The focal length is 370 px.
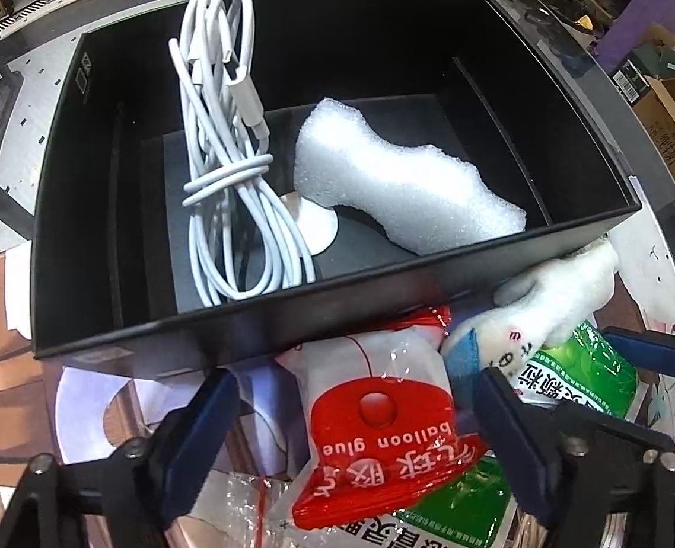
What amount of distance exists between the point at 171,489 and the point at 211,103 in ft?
0.32

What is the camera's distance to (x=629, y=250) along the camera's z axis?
0.552 feet

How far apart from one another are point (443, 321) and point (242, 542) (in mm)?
113

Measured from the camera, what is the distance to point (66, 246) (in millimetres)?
76

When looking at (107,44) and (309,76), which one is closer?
(107,44)

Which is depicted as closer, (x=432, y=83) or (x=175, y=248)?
(x=175, y=248)

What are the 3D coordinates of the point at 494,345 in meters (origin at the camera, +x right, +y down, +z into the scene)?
(0.050, 0.023, 0.108)

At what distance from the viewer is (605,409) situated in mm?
114

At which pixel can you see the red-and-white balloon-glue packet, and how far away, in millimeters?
(389, 431), 94 millimeters

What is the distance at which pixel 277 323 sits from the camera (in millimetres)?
83

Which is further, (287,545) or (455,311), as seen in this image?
(455,311)

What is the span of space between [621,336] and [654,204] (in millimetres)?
178

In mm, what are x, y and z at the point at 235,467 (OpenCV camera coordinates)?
(-38, 70, 116)

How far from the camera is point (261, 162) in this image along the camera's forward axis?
0.339 ft

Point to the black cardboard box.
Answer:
(299, 330)

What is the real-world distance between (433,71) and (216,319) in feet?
0.54

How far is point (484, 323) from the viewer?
113mm

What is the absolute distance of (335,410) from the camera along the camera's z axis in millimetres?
98

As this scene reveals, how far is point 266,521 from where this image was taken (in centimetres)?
10.7
